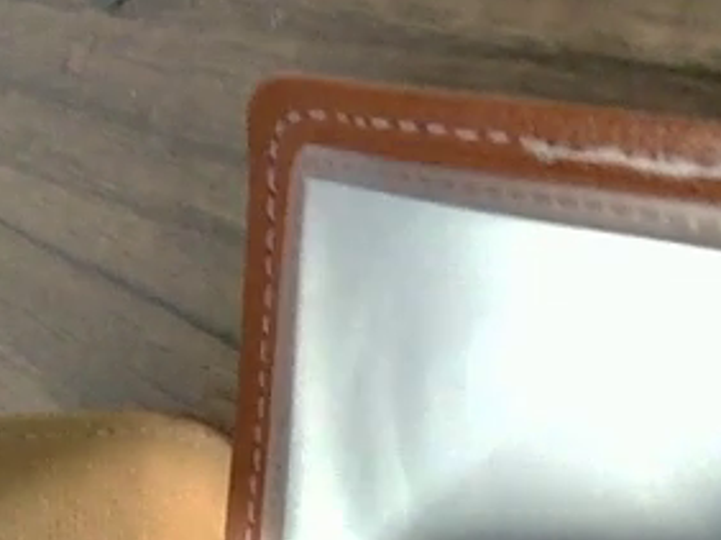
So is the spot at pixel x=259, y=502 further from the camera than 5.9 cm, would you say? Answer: yes
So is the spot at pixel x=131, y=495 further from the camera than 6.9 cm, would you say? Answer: yes
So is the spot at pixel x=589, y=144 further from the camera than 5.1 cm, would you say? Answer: yes
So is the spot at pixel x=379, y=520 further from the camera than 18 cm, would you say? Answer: no
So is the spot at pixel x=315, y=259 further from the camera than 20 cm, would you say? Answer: no
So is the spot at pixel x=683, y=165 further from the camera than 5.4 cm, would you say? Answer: yes
